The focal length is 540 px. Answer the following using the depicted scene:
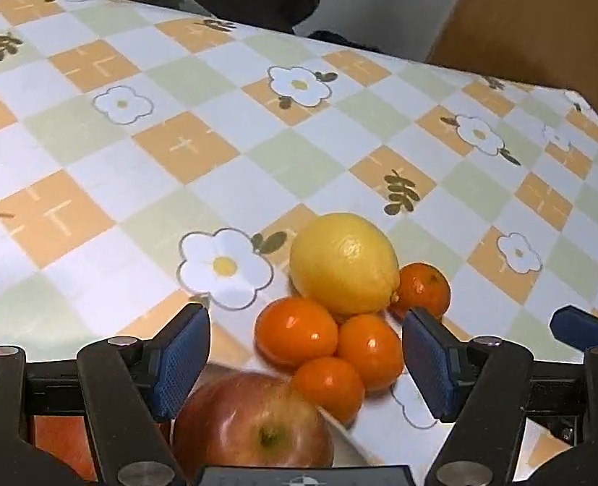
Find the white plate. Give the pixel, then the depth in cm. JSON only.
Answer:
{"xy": [351, 445], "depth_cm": 24.2}

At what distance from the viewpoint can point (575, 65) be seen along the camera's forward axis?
0.630 metres

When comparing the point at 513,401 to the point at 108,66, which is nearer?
the point at 513,401

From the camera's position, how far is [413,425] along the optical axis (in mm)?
289

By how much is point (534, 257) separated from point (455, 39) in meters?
0.383

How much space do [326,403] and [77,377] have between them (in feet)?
0.574

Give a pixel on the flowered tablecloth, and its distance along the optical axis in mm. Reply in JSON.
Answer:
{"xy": [40, 148], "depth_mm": 319}

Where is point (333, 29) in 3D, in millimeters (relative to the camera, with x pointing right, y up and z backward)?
(90, 549, -1318)

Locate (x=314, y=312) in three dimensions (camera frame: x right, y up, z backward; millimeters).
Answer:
(8, -36, -279)

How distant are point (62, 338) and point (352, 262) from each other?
155 millimetres

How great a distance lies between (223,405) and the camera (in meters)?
0.202

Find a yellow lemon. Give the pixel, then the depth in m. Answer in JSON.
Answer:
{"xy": [345, 263], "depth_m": 0.282}

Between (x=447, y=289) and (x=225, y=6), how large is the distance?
94.2cm

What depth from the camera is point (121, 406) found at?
0.081 metres

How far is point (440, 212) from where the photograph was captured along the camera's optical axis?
40.6cm

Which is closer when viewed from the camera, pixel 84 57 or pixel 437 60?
pixel 84 57

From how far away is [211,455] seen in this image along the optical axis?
7.56 inches

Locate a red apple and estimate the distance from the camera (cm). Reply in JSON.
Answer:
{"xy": [253, 430], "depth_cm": 20.0}

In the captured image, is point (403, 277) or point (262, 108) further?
point (262, 108)

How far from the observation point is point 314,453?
0.207 m

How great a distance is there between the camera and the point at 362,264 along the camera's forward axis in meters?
0.283
